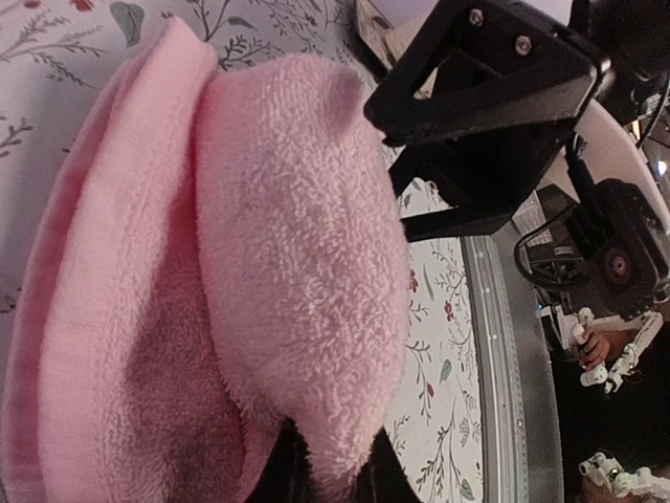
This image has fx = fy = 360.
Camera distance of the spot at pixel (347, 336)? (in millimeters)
75

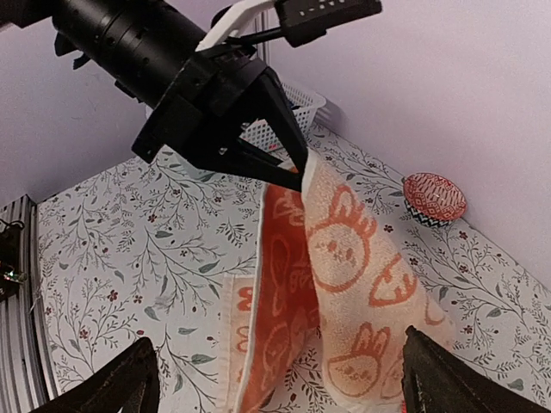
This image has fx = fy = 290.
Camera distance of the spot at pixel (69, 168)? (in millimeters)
614

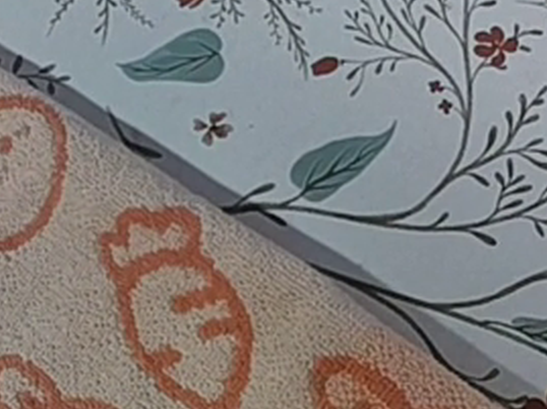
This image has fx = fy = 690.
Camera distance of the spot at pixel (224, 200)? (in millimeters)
197

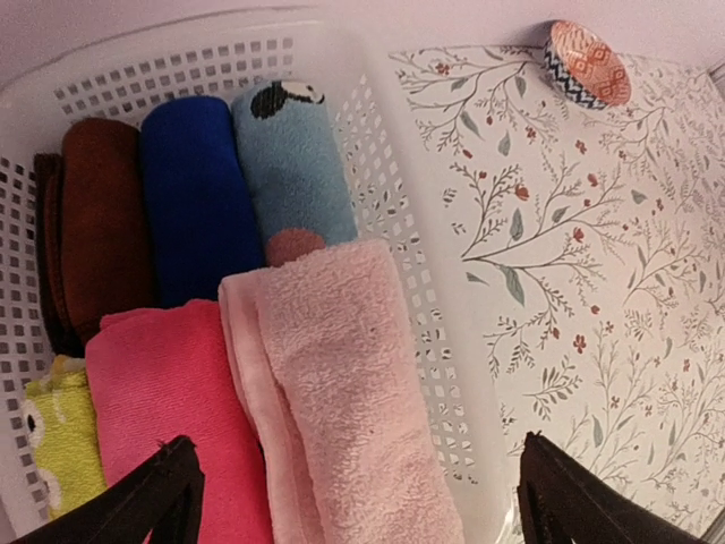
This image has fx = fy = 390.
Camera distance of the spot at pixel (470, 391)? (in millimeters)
179

